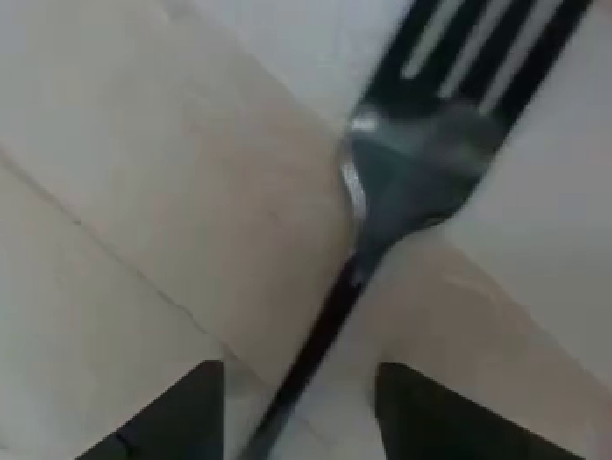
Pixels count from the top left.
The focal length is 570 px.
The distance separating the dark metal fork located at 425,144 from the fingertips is 0.049 m.
